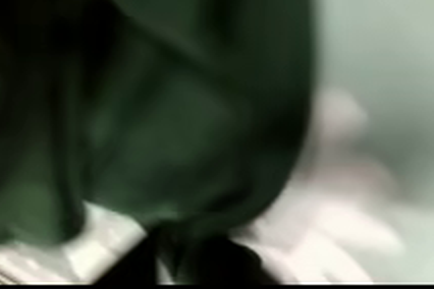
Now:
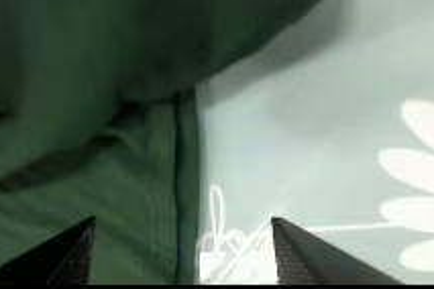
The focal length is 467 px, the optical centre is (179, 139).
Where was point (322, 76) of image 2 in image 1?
out of view
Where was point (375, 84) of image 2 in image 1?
out of view
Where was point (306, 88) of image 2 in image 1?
out of view
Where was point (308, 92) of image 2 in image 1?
out of view
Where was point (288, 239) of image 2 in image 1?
on the gripper
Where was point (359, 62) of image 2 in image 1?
out of view
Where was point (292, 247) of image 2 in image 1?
on the gripper
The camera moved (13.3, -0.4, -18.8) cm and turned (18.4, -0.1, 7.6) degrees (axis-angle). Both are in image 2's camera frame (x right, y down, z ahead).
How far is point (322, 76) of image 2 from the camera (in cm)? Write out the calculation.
Match in image 1: out of view, so can't triangulate
Depth by eye ≈ 17.6 cm
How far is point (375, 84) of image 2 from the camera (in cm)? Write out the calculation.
Match in image 1: out of view, so can't triangulate
Depth by eye ≈ 16.7 cm
